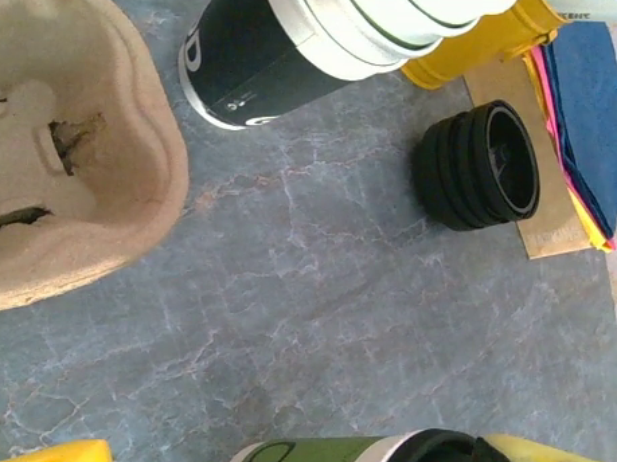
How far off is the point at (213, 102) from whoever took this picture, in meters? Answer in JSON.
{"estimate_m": 0.286}
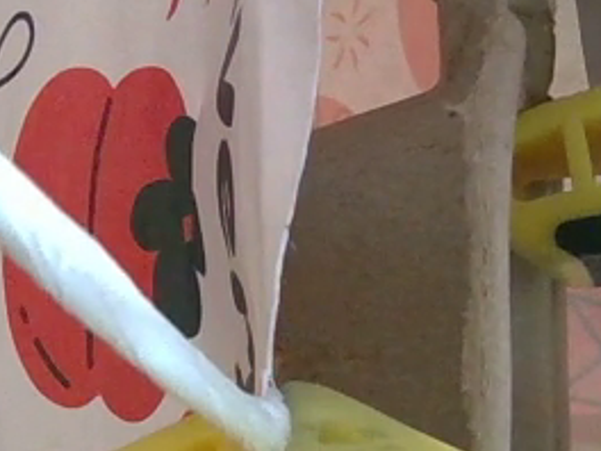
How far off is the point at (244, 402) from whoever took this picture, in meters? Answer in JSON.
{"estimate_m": 0.079}
